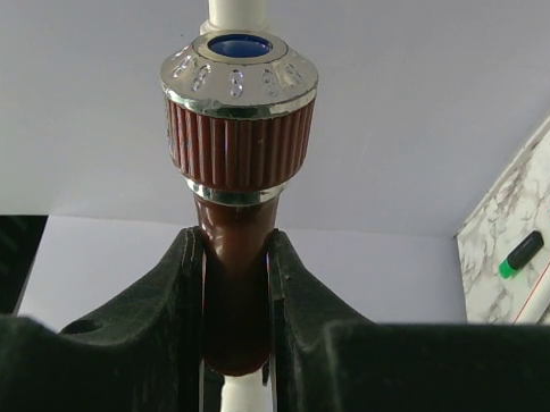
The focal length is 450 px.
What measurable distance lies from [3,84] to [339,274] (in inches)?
28.00

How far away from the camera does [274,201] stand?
0.124m

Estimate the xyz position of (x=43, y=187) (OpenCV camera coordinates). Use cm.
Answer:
(-47.2, -3.7, 88.4)

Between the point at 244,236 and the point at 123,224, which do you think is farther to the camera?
the point at 123,224

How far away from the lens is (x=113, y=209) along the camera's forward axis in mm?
959

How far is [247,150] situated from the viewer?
103mm

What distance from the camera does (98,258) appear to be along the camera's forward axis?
96.8 cm

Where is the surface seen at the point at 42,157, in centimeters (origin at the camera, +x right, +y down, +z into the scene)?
(-41.8, -8.8, 77.8)

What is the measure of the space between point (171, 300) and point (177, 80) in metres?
0.049

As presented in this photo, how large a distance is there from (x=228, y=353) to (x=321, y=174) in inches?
27.94

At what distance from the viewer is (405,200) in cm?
88.1

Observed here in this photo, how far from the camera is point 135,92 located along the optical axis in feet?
2.002

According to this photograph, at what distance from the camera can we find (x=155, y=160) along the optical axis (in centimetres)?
77.0

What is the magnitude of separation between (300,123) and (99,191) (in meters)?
0.856

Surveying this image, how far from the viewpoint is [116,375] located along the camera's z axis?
0.182 ft

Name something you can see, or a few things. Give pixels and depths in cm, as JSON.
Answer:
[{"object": "reddish-brown faucet", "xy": [236, 136], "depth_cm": 10.0}]

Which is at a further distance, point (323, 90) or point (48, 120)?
point (48, 120)

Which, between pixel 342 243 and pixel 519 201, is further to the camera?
pixel 342 243
